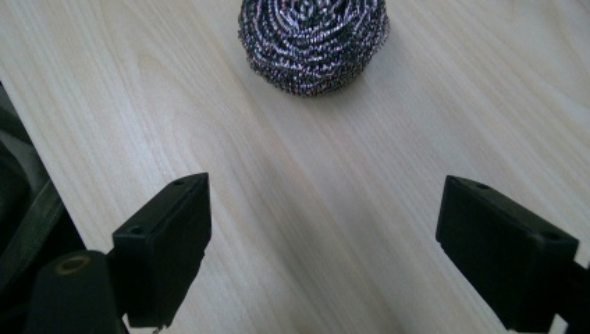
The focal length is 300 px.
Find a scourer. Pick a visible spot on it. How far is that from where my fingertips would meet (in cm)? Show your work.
Where the fingertips would meet: at (318, 184), depth ≈ 11.2 cm
Scourer: at (313, 42), depth ≈ 11.3 cm
Forward = object depth - fingertip depth = 11.3 - 11.2 = 0.1 cm
Right of the fingertips ≈ -0.2 cm
Down from the fingertips ≈ -5.3 cm
Straight-line distance = sqrt(forward^2 + right^2 + down^2) = sqrt(0.1^2 + (-0.2)^2 + (-5.3)^2) = 5.3 cm
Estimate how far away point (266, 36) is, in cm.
11.8
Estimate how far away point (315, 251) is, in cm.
13.8
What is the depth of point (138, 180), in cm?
14.6
